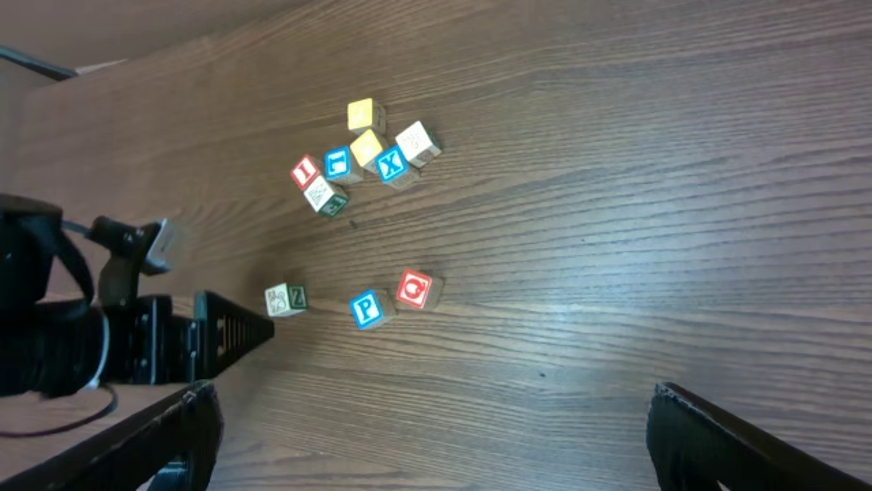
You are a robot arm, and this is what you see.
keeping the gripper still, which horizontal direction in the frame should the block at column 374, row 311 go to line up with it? right
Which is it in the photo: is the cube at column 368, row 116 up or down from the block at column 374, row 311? up
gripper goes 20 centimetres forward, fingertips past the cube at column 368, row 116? no
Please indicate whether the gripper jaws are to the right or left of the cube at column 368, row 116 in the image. right
